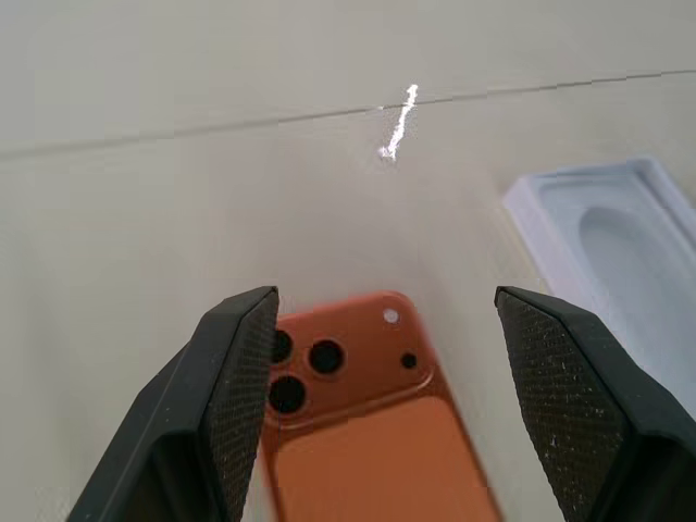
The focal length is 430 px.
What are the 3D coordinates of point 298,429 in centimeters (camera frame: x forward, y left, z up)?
(14.7, 1.7, -5.7)

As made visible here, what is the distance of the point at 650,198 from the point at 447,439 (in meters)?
0.204

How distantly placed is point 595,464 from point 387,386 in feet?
0.320

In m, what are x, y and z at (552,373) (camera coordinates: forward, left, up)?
(0.076, -0.036, -0.020)

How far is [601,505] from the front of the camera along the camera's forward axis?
62 millimetres

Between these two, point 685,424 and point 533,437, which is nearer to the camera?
point 685,424

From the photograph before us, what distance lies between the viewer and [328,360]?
0.513 ft

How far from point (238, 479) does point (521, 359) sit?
60 mm

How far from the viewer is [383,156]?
0.786 feet

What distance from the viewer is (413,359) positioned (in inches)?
6.46

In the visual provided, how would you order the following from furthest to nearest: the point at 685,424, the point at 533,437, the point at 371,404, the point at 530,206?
the point at 530,206 > the point at 371,404 > the point at 533,437 > the point at 685,424

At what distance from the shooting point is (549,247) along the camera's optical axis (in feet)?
0.717

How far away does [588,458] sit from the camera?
64 millimetres

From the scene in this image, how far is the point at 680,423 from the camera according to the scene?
5.6 centimetres

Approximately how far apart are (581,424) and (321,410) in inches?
3.81

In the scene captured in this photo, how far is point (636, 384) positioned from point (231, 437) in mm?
61

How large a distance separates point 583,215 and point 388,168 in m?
0.112

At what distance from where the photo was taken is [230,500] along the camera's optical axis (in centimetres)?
6.6

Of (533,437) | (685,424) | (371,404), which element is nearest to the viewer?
(685,424)

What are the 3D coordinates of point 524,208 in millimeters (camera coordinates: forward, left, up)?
(230, -95, 29)

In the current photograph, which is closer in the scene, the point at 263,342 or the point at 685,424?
the point at 685,424

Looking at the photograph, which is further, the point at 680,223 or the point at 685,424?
the point at 680,223

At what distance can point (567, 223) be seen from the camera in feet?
0.747
